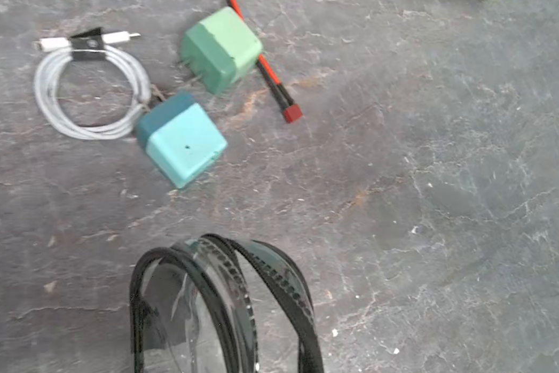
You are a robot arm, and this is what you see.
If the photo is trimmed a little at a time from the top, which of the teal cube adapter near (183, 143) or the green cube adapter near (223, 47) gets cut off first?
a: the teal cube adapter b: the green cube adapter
b

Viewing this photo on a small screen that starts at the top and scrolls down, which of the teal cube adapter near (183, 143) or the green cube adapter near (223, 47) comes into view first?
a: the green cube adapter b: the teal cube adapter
a

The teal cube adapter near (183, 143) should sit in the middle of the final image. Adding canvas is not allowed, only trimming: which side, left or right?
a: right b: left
a

